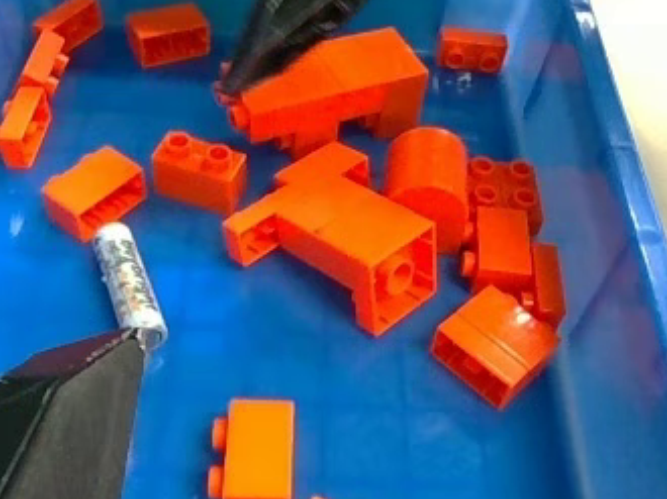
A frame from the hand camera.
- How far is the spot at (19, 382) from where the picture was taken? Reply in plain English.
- Measured from the camera, the spot at (19, 382) is 7.7 cm away.
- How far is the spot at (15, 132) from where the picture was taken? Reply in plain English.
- Measured from the camera, the spot at (15, 132) is 28.0 cm away.
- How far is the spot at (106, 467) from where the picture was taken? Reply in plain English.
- Measured from the camera, the spot at (106, 467) is 8.5 cm away.
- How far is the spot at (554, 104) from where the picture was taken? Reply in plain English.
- Measured from the camera, the spot at (554, 104) is 29.1 cm away.
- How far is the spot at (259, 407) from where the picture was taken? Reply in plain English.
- Measured from the camera, the spot at (259, 407) is 21.9 cm away.
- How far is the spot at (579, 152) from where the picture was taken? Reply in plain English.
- Measured from the camera, the spot at (579, 152) is 26.2 cm away.
